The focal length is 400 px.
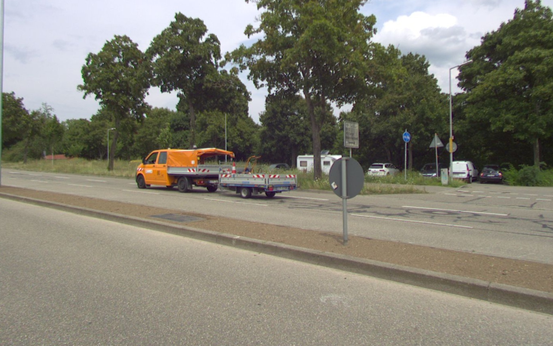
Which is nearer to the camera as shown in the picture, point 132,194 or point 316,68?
point 132,194

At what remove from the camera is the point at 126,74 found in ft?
111

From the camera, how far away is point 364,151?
4869 centimetres

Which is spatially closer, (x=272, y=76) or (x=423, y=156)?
(x=272, y=76)

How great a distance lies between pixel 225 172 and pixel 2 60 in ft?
34.9

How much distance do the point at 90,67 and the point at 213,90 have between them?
12.3 metres

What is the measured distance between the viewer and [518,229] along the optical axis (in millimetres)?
8790

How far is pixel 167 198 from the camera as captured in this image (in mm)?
15143

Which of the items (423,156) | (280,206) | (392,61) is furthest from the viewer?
(423,156)

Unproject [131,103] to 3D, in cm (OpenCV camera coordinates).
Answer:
(-1255, -581, 3414)

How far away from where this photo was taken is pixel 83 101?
3584cm

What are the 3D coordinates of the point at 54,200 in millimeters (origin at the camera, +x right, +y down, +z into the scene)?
(-6735, 804, 12083)

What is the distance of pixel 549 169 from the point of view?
35.9 m

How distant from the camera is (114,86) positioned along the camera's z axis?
3254 centimetres

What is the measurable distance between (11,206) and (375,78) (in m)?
18.2

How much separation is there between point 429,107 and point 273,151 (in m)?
21.4

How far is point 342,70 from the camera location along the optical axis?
19397 mm

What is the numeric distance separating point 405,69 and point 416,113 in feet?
50.4

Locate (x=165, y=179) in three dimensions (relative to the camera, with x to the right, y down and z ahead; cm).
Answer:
(-506, 27, 1825)

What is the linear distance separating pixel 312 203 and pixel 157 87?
654 inches

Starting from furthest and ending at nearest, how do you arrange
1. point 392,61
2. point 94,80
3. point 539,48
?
1. point 94,80
2. point 539,48
3. point 392,61

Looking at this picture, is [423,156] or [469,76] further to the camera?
[423,156]

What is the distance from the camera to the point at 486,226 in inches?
367
